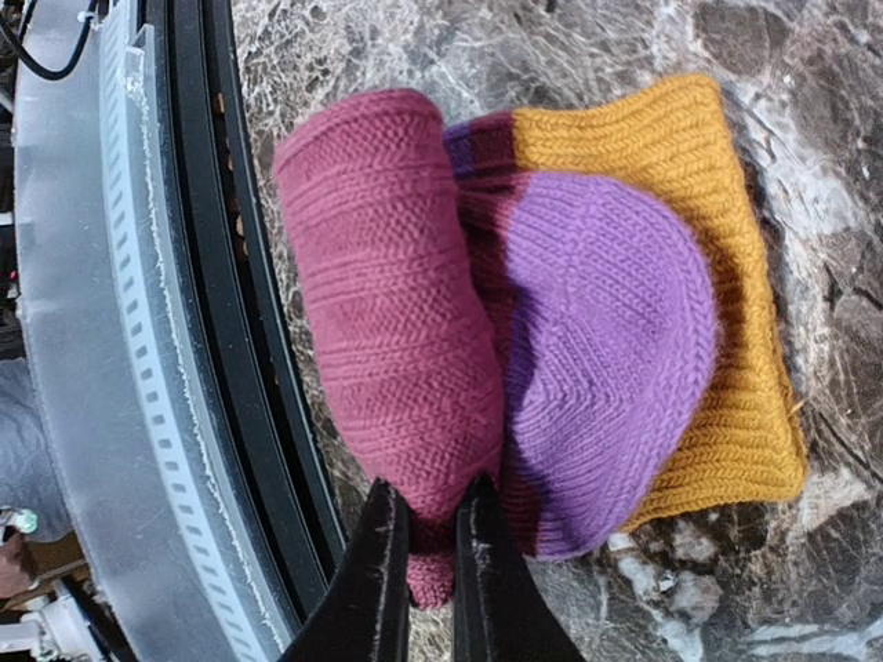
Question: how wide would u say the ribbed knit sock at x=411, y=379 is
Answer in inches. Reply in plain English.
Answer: It's about 1.1 in across.

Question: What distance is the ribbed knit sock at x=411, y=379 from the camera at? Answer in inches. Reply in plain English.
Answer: Around 2.7 in.

